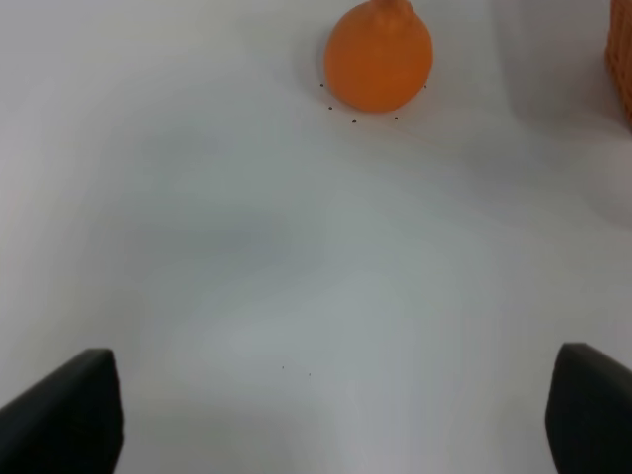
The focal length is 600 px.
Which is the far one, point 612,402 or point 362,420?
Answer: Point 362,420.
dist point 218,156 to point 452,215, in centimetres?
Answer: ~17.8cm.
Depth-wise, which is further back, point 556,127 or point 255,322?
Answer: Point 556,127.
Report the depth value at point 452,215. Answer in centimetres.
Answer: ~43.0cm.
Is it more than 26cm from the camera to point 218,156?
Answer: Yes.
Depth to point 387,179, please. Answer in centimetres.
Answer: ~44.6cm.
